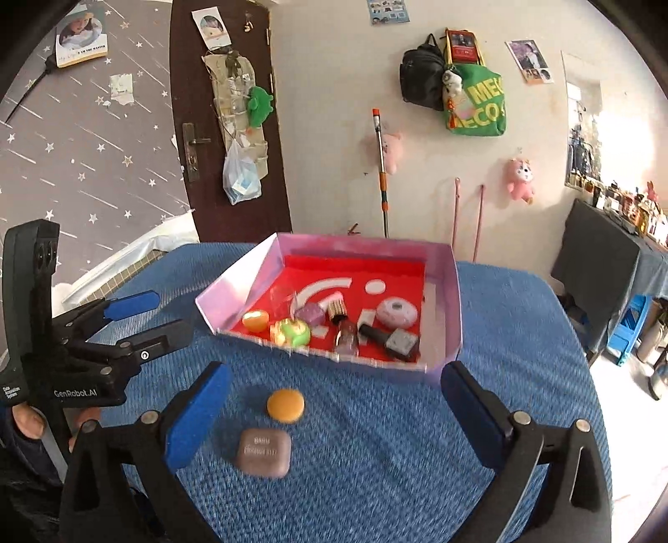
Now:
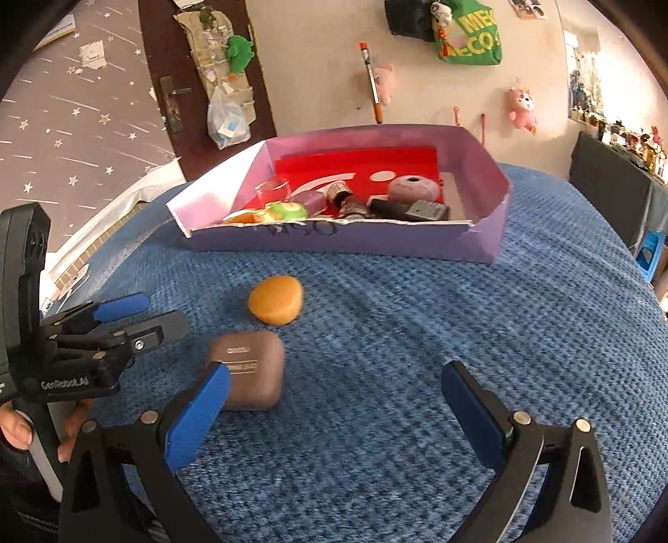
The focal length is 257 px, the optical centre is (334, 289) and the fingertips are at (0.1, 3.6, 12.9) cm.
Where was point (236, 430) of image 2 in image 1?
[258, 487]
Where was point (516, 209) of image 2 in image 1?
[482, 326]
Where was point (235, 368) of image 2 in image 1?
[260, 453]
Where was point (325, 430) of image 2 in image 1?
[315, 492]
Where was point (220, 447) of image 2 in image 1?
[247, 497]
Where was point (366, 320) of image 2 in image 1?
[345, 427]
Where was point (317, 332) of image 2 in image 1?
[313, 431]
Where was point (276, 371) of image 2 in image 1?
[286, 456]
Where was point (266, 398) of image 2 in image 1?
[279, 473]
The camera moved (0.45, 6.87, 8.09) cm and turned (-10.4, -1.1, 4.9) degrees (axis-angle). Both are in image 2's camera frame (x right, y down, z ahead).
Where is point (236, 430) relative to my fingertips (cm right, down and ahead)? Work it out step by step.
In image 1: (258, 487)
Lens distortion: too large to triangulate
Estimated depth: about 11.9 cm
Right of the camera: about -5.4 cm
Down from the camera: about 7.8 cm
From the fingertips = (right, down, depth) - fingertips = (-5.4, 7.8, 11.9) - (0.1, 3.6, 12.9) = (-5.5, 4.2, -1.0) cm
Would closing now pinch that exact spot? no
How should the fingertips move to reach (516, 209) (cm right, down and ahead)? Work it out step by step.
In image 1: (482, 326)
Lens distortion: too large to triangulate
Estimated depth: about 22.7 cm
Right of the camera: about 20.6 cm
Down from the camera: about -9.2 cm
From the fingertips = (right, down, depth) - fingertips = (20.6, -9.2, 22.7) - (0.1, 3.6, 12.9) = (20.5, -12.8, 9.8) cm
Would closing now pinch that exact spot? no
